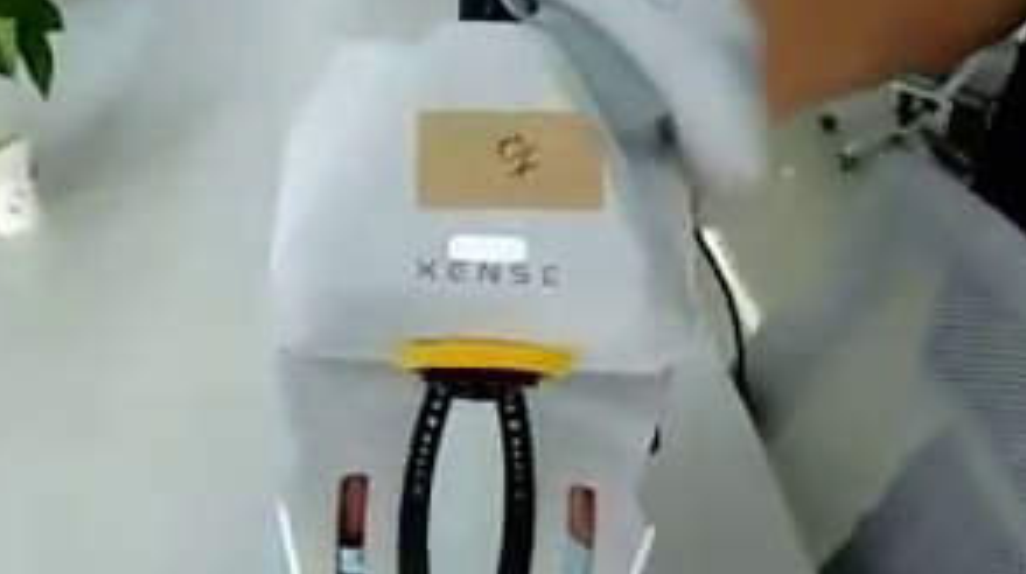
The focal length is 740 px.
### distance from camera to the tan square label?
9.8 centimeters.

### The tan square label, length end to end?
2.5 centimeters.

